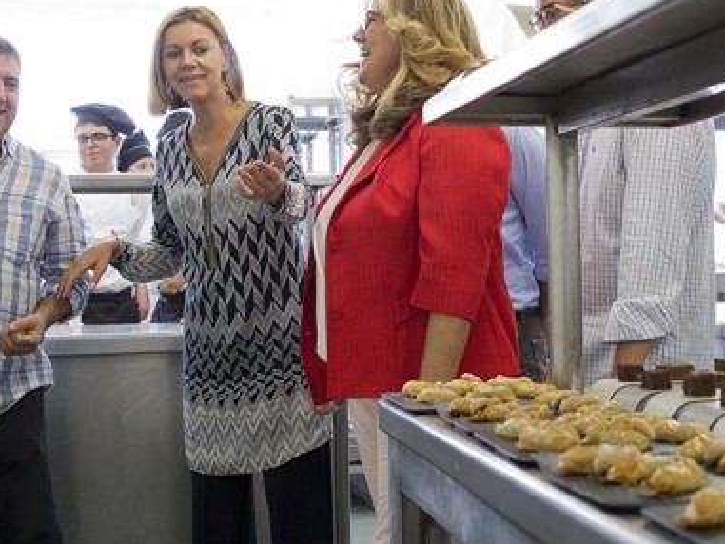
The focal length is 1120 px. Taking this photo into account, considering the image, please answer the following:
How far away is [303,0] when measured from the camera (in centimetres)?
626

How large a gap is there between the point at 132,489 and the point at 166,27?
115 cm

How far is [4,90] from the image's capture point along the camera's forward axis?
248cm

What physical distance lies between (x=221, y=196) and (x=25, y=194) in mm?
532

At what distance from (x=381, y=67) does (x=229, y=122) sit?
446mm

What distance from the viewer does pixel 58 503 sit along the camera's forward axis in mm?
2798

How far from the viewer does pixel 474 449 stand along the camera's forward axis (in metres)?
1.14

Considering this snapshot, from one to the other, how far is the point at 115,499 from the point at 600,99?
1.75 meters

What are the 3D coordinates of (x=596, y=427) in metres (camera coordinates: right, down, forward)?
(0.23, 0.15, 1.10)

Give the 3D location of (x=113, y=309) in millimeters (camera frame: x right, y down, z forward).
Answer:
(-881, 131, 4008)

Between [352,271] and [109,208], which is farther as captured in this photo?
[109,208]

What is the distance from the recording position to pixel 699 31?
4.26 feet

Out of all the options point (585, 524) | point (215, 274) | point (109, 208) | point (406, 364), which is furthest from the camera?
point (109, 208)

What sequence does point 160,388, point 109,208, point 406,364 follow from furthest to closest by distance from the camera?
1. point 109,208
2. point 160,388
3. point 406,364

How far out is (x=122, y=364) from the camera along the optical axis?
280 cm

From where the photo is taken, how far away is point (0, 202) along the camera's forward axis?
2.46m

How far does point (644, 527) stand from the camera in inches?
31.9

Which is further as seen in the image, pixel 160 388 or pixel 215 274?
pixel 160 388

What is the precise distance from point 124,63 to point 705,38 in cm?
538

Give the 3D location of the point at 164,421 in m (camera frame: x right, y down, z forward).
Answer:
(-0.49, 0.37, 2.81)

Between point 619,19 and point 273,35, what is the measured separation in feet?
18.0

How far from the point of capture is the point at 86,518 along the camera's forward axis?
2804 mm

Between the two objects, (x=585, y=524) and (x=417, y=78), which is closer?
(x=585, y=524)
